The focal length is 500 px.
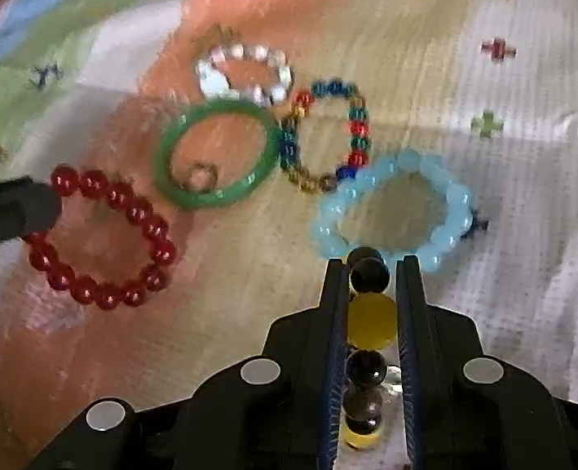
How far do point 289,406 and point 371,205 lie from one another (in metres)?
0.161

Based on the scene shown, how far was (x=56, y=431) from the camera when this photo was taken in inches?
8.44

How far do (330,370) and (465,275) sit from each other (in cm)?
13.3

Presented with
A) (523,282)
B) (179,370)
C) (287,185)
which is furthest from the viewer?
(287,185)

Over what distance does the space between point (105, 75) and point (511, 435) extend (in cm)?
35.1

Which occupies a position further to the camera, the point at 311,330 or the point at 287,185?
the point at 287,185

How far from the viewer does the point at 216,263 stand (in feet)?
0.780

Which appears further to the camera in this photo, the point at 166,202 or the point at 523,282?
the point at 166,202

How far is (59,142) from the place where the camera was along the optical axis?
0.311 metres

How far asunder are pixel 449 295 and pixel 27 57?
39.4 centimetres

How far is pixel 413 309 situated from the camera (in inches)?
3.86

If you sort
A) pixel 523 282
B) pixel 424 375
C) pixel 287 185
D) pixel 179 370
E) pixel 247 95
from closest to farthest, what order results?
pixel 424 375 < pixel 523 282 < pixel 179 370 < pixel 287 185 < pixel 247 95

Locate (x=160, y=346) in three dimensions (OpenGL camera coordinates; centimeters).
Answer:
(-6.0, -5.2, -22.3)

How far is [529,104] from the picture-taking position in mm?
228

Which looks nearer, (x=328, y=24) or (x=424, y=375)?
(x=424, y=375)

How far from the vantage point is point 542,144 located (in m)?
0.216

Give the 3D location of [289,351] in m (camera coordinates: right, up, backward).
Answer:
(0.000, -0.021, -0.090)

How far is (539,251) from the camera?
0.634 feet

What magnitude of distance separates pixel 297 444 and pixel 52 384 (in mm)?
202

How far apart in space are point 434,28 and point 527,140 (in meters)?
0.100

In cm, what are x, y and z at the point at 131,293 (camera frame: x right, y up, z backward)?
(-7.3, -2.8, -22.5)

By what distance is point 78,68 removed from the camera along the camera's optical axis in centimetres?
35.0

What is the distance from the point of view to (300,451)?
0.227 ft
